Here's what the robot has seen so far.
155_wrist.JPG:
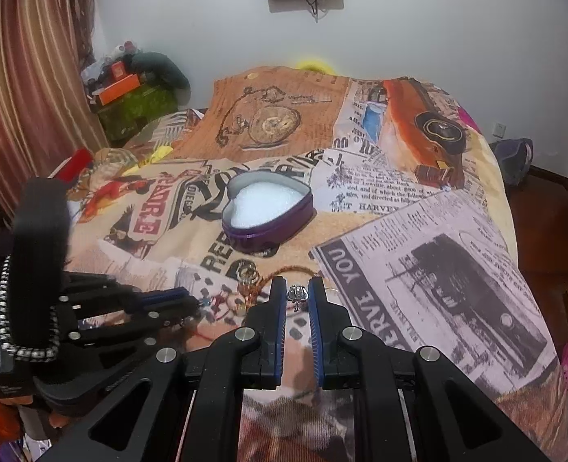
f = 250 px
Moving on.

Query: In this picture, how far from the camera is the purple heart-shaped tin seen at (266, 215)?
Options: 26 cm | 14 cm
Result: 26 cm
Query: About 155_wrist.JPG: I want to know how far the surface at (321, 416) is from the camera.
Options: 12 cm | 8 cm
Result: 12 cm
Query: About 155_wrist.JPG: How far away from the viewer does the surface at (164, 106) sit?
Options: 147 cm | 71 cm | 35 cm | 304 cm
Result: 147 cm
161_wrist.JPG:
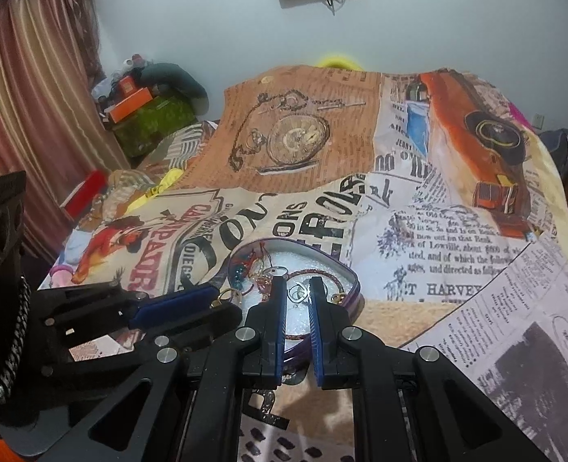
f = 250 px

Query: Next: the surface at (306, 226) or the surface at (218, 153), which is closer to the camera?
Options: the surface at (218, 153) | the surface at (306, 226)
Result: the surface at (306, 226)
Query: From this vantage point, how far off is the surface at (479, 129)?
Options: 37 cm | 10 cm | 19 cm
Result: 37 cm
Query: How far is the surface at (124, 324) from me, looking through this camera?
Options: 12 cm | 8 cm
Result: 12 cm
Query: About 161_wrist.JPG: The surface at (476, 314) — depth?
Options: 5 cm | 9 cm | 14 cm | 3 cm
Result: 14 cm
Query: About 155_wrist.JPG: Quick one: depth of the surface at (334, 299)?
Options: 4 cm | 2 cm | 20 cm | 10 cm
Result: 20 cm
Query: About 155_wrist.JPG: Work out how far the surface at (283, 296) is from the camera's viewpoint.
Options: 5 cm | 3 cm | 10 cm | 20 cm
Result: 10 cm
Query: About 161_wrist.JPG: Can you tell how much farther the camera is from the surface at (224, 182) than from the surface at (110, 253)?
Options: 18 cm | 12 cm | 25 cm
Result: 18 cm
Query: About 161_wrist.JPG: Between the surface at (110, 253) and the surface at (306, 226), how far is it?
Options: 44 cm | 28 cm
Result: 28 cm
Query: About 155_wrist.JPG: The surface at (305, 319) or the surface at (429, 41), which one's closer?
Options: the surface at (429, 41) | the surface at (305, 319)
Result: the surface at (305, 319)
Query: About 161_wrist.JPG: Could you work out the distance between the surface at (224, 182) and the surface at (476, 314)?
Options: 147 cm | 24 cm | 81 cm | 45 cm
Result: 45 cm
